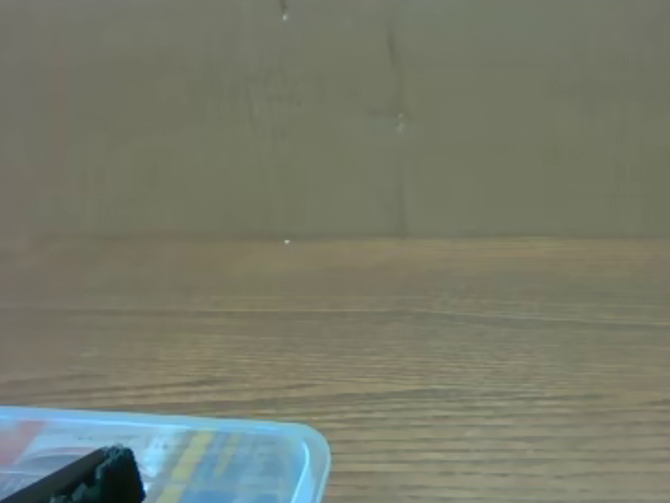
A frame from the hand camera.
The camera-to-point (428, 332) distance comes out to 472 millimetres.
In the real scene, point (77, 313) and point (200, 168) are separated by 195 millimetres, point to point.
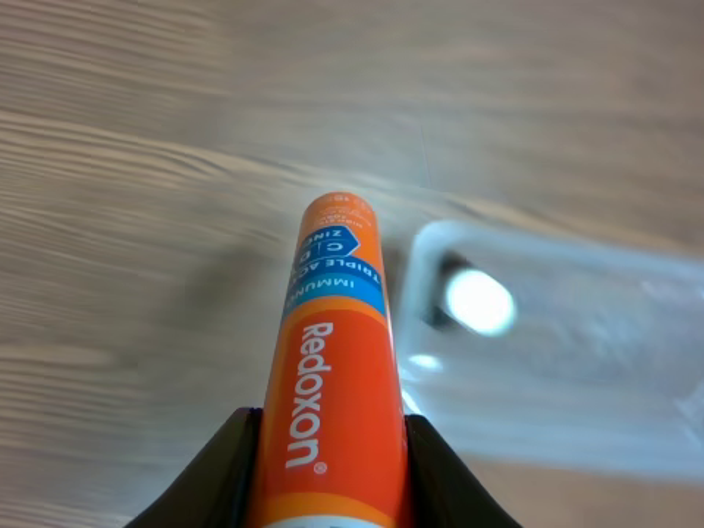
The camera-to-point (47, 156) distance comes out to 329 millimetres.
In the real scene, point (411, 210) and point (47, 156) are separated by 269 millimetres, point to point.
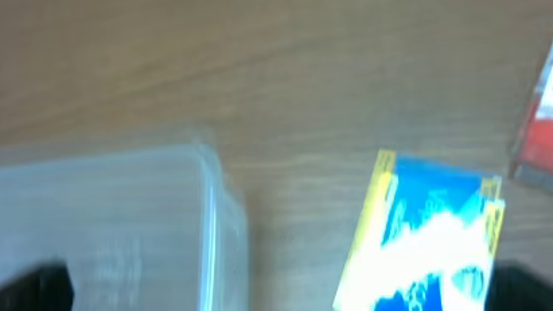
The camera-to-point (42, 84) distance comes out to 476 millimetres.
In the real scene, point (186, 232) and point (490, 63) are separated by 284 millimetres, point to point.
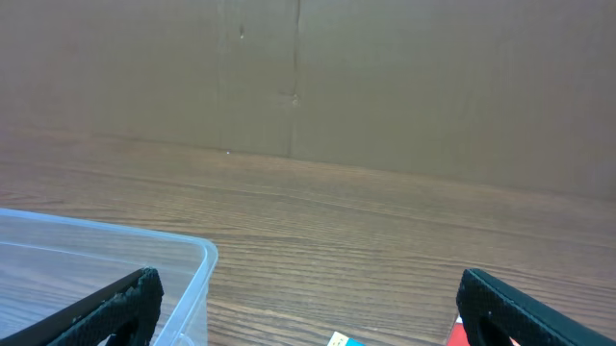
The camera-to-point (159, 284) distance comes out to 96 millimetres.
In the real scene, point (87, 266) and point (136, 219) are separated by 156 millimetres, point to point.
